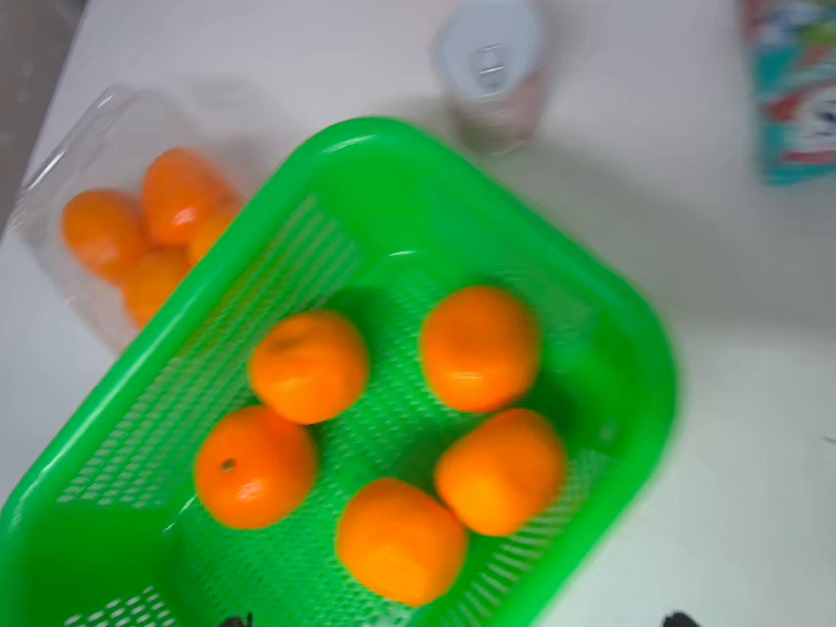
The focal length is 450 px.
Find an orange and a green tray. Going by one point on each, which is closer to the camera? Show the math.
Orange: at (401, 538), depth ≈ 24.8 cm
Green tray: at (378, 223), depth ≈ 32.4 cm
Depths: 24.8 < 32.4
Closer: orange
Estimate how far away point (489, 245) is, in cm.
26.9
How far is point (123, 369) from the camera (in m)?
0.27
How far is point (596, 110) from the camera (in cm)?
34.9
